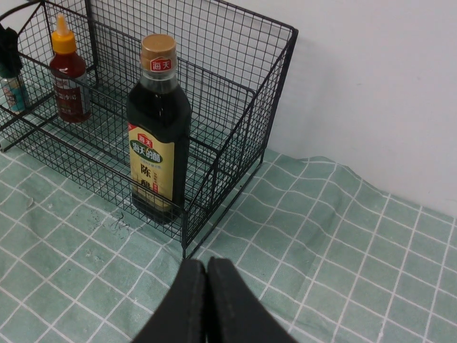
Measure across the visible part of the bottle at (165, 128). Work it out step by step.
Physical size ~ 7.2 cm
Edge pixels: (128, 130), (189, 127)
Size in pixels = sqrt((189 - 128)**2 + (130 - 127)**2) = 61 px
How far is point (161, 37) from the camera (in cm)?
42.4
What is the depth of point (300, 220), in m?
0.633
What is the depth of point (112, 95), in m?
0.811
